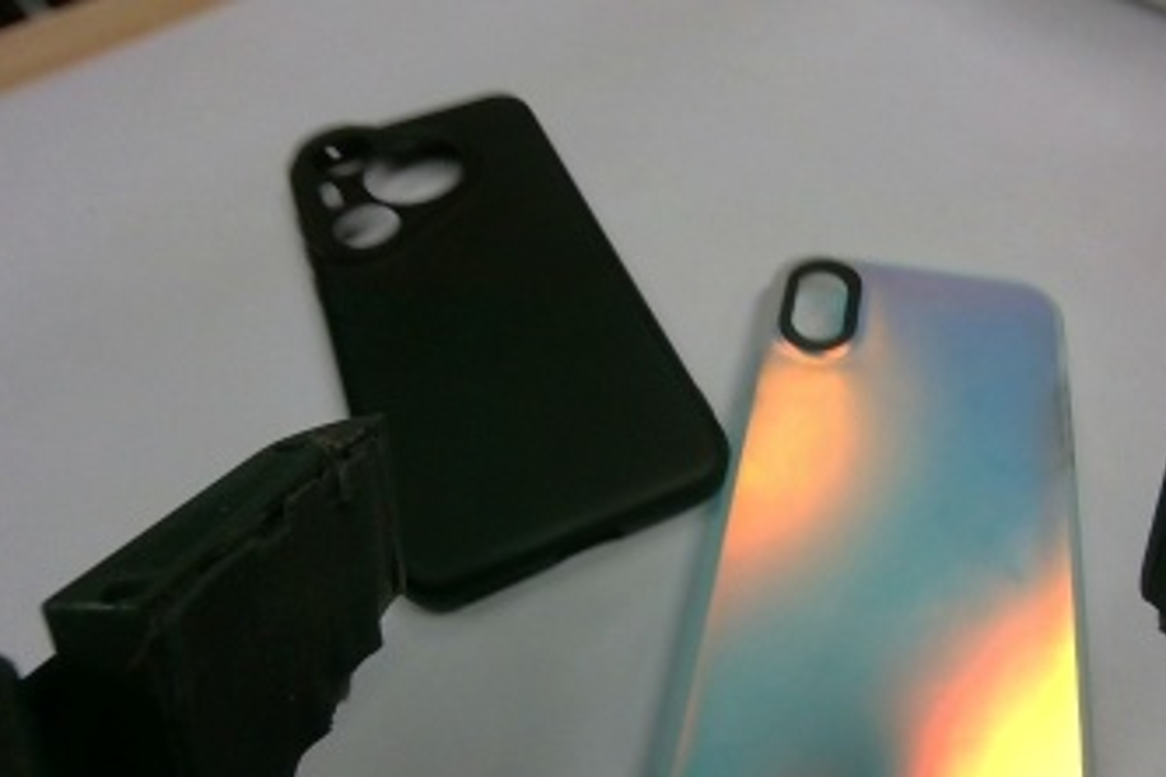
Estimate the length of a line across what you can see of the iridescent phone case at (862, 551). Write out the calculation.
Actual size ≈ 7.5 cm
Edge pixels: (719, 551), (1073, 551)
Size in the image = 1073 - 719 = 354 px
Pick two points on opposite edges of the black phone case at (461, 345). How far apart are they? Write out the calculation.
Actual size ≈ 7.5 cm
Edge pixels: (343, 384), (635, 288)
Size in the image = sqrt((635 - 343)^2 + (384 - 288)^2) = 307 px
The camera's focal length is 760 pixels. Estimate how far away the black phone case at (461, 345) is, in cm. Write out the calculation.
Distance = focal length * actual size / size in the image = 760 * 7.5 / 307 = 18.6 cm
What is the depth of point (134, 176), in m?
0.243
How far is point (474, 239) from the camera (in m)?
0.208
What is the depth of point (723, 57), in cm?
27.3
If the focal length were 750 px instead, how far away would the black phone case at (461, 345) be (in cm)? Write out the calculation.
Distance = focal length * actual size / size in the image = 750 * 7.5 / 307 = 18.3 cm
